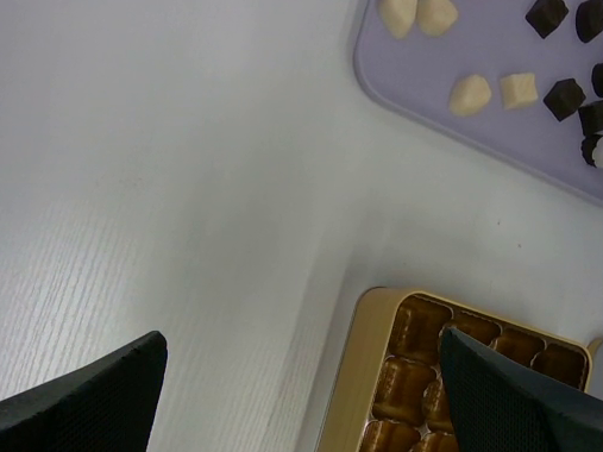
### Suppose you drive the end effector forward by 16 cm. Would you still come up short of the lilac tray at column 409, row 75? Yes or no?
yes

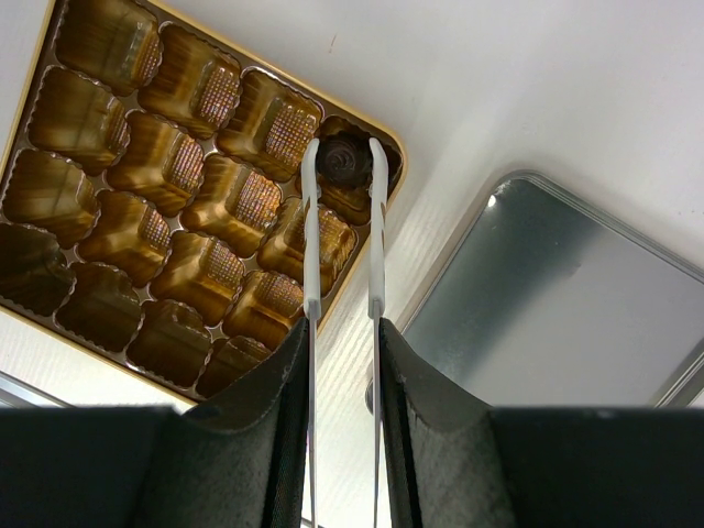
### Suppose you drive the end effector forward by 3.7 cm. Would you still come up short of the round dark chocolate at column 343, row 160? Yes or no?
yes

